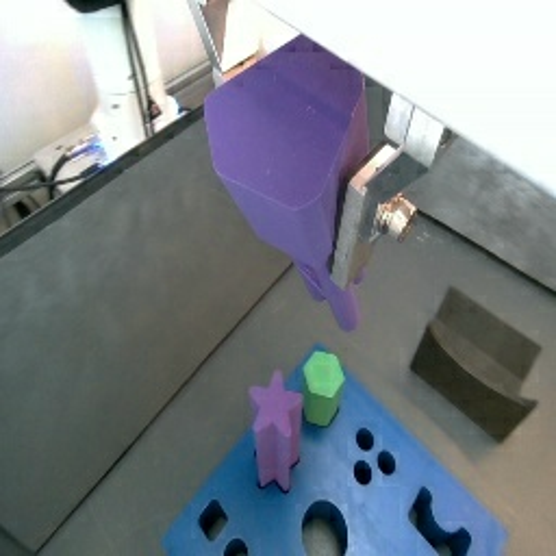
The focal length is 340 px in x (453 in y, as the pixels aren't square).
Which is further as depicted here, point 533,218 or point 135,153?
point 533,218

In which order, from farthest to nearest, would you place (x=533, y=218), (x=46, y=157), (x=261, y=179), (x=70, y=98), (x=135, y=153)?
(x=70, y=98) > (x=46, y=157) > (x=533, y=218) > (x=135, y=153) > (x=261, y=179)

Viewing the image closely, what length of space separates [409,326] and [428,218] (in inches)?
7.54

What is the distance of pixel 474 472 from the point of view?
1.262 feet

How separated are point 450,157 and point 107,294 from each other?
55.5 centimetres

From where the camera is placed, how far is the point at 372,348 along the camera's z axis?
469 millimetres

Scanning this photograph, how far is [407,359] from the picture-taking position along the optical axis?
18.09 inches

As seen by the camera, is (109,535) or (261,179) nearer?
(261,179)

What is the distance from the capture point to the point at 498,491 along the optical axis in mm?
374

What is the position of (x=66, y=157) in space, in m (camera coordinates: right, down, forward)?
(-0.367, -0.165, 0.602)

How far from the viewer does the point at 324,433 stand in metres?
0.361

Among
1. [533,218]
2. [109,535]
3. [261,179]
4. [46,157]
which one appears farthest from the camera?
[46,157]

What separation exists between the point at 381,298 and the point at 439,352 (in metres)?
0.123

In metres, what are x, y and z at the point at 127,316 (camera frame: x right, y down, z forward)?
(-0.173, 0.032, 0.406)

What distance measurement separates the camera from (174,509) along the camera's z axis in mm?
372

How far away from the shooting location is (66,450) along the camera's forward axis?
36.7 centimetres

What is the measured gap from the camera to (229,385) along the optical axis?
0.446 metres

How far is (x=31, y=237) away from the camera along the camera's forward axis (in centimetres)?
35.8

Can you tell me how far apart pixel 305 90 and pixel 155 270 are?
34.5 centimetres

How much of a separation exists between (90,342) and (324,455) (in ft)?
0.903

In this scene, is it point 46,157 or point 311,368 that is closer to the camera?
point 311,368

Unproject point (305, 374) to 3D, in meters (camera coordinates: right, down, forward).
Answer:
(0.034, 0.071, 0.341)

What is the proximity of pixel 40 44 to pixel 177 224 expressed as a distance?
51.3 centimetres
